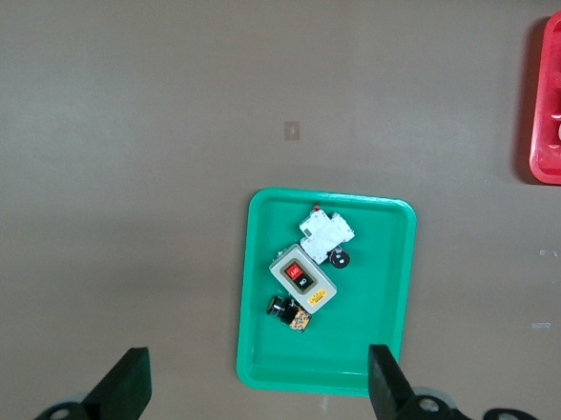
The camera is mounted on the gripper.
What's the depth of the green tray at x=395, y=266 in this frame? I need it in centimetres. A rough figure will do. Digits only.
60
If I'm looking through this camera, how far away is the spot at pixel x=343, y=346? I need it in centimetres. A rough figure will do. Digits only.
62
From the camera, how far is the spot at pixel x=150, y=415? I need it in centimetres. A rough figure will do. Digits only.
64
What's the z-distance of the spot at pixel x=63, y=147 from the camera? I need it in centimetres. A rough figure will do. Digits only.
59
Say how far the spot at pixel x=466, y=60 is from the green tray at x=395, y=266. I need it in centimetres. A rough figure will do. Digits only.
35
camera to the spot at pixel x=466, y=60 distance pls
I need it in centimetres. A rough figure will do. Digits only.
58
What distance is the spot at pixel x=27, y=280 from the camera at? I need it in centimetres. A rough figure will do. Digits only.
61
